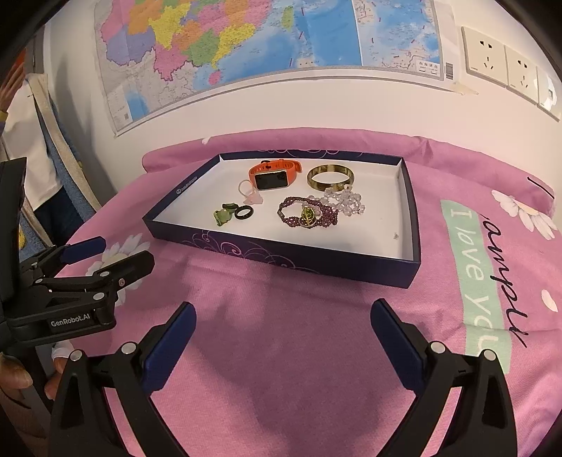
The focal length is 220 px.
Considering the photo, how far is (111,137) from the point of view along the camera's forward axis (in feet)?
1.81

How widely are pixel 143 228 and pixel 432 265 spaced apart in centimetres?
35.9

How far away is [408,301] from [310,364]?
0.282 feet

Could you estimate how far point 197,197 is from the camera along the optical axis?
0.983 ft

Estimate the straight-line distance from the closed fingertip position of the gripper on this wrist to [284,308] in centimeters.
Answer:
2.9

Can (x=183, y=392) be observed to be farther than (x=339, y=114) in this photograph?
No

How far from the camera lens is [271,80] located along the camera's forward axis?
0.30 metres

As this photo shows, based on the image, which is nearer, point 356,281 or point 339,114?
point 356,281

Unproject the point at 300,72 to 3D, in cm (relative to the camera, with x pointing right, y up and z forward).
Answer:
(3.0, 28.6, 27.6)

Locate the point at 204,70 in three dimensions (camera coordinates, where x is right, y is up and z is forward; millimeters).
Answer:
(-158, 354, 313)

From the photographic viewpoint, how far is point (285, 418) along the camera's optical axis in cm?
9.7

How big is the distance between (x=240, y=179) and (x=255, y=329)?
0.24 metres

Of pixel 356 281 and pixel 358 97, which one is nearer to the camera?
pixel 356 281

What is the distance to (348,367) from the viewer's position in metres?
0.12

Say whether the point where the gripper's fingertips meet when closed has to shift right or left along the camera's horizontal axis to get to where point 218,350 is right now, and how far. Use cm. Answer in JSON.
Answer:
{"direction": "left", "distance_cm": 4.7}

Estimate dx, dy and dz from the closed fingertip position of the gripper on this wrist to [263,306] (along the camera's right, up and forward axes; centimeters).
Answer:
(-1.6, -1.1, 3.0)

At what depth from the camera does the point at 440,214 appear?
196 millimetres

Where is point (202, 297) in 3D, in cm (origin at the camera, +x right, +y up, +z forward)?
(-6.9, -4.6, 17.3)

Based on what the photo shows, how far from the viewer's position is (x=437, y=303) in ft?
0.42

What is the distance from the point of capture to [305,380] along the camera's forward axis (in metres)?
0.11

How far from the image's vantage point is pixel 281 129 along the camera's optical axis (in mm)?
359

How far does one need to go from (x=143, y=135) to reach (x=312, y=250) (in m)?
0.65

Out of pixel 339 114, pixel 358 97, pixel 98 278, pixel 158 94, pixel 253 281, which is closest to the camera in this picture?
pixel 98 278

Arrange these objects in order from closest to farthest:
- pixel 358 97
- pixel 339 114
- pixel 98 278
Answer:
pixel 98 278, pixel 358 97, pixel 339 114

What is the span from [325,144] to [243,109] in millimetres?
179

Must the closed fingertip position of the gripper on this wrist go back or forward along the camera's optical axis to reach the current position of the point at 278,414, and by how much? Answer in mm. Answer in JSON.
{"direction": "back", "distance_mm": 30}

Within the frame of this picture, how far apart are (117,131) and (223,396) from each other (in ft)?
2.75
